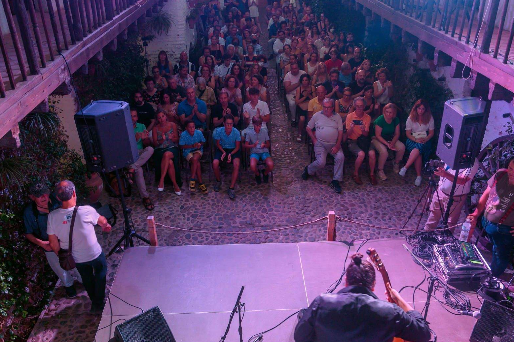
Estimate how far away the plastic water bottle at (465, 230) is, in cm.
492.2
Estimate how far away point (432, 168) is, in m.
5.56
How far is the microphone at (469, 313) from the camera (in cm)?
395.4
